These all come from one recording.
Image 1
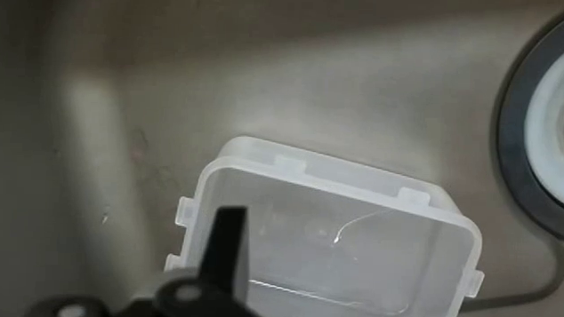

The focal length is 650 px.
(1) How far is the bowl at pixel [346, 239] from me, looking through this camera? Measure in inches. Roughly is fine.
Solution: 19 inches from the camera.
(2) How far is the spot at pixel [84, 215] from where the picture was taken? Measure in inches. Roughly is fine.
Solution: Estimated at 18 inches.
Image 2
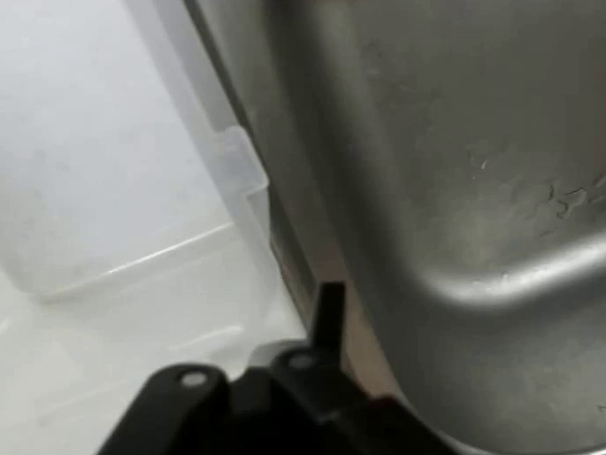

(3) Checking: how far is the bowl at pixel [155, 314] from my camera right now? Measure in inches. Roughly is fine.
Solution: It's 11 inches away.
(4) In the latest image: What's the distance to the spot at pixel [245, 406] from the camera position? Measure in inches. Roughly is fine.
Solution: About 5 inches.
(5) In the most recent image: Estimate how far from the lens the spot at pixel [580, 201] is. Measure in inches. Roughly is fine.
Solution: Roughly 19 inches from the viewpoint.
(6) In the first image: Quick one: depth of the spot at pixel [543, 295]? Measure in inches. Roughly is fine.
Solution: I'd say 19 inches.
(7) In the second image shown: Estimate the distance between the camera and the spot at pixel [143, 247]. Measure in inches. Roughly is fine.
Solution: Roughly 11 inches from the viewpoint.
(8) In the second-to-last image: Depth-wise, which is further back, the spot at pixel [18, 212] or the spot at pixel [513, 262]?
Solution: That's the spot at pixel [513, 262].
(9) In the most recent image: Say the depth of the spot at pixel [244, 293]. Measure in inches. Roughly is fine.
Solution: 11 inches or so.
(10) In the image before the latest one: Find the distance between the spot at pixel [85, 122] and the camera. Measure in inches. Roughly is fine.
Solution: Somewhere near 18 inches.
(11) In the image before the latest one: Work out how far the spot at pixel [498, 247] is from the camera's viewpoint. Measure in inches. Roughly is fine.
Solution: 19 inches or so.
